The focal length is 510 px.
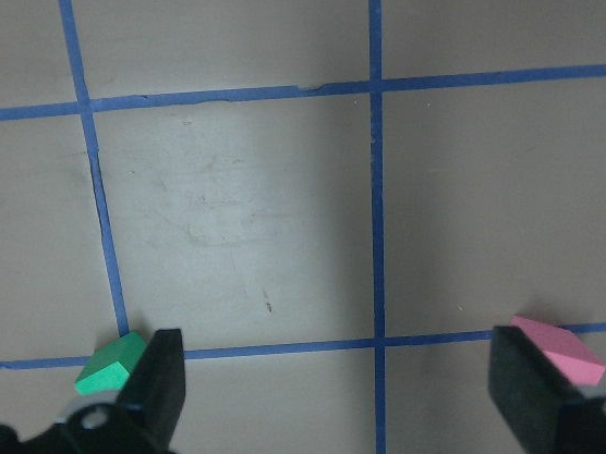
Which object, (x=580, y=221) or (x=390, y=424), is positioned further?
(x=390, y=424)

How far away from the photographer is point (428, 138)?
0.429 m

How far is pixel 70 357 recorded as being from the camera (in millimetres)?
485

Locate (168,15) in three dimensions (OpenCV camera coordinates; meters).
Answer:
(-0.105, -0.165, 0.393)

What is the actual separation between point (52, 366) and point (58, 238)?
13.1 cm

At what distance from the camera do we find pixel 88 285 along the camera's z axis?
46.3cm

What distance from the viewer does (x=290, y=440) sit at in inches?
20.50

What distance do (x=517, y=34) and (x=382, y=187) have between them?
163 mm

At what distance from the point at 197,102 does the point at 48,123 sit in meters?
0.125

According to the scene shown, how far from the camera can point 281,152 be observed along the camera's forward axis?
429mm

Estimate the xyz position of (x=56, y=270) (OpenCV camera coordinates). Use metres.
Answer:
(-0.222, 0.039, 0.458)

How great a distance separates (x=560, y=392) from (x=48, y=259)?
44.5cm

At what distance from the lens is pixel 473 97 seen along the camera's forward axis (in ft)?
1.374

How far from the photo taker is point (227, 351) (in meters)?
0.488

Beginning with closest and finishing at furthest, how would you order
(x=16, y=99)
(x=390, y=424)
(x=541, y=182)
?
(x=16, y=99) < (x=541, y=182) < (x=390, y=424)

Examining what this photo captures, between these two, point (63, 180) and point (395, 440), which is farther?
point (395, 440)

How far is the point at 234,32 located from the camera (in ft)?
1.306

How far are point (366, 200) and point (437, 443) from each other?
27.1cm

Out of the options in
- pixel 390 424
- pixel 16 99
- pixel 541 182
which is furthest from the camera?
pixel 390 424

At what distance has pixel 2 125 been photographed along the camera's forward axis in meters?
0.416

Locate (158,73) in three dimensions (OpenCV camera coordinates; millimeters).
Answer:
(-116, -124, 406)

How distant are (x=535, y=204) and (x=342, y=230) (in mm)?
171

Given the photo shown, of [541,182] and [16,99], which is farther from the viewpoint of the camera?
[541,182]
